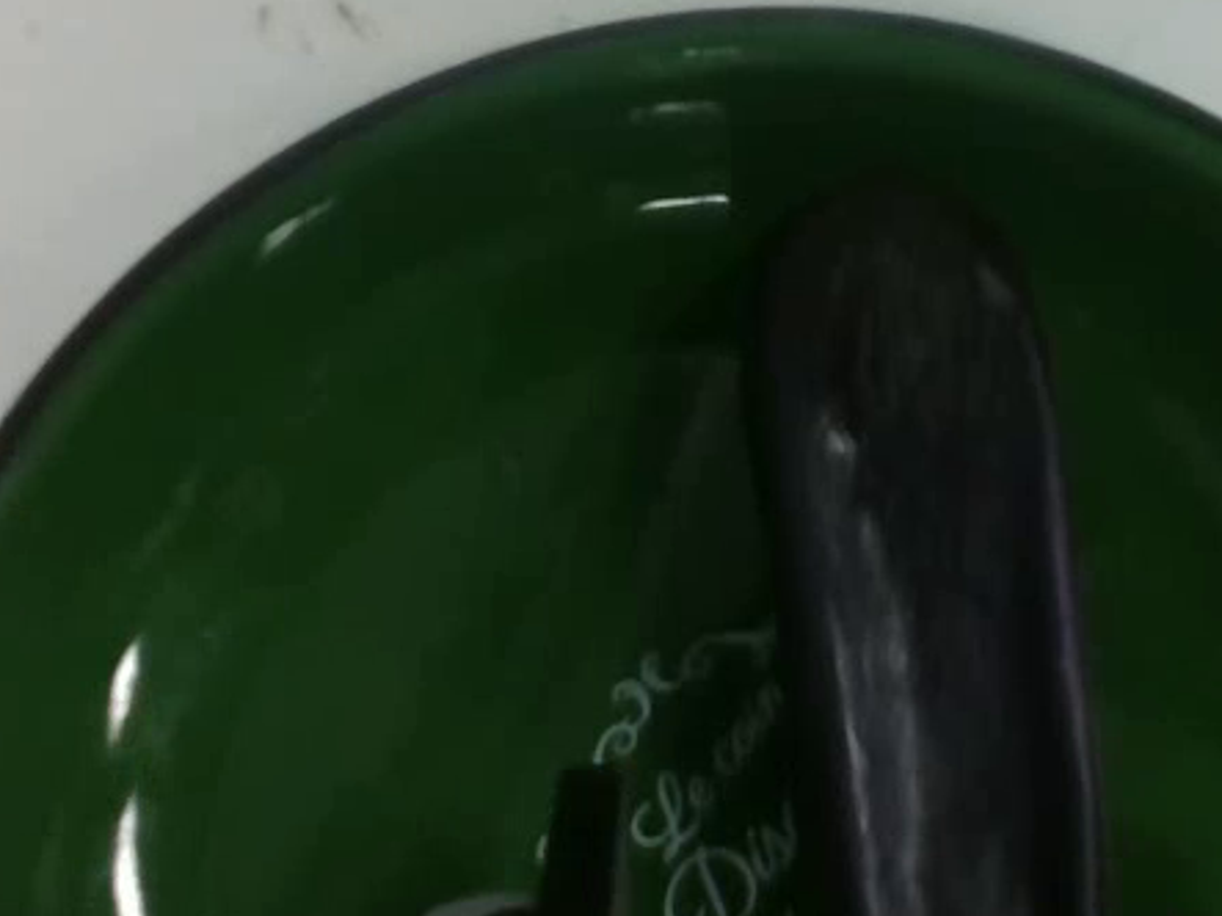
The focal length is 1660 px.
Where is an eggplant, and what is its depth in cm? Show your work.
Location: (928, 669)
Edge pixels: (781, 651), (1072, 618)
Size in pixels = √((1072 − 781)² + (651 − 618)²) = 293 px
Physical size ≈ 3.5 cm
Depth = focal length × physical size ÷ size in pixels = 1660 × 3.5 ÷ 293 = 19.8 cm
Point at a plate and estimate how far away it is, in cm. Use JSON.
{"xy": [202, 669], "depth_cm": 22.8}
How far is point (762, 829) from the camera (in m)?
0.226
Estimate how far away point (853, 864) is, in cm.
19.6
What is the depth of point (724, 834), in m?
0.226
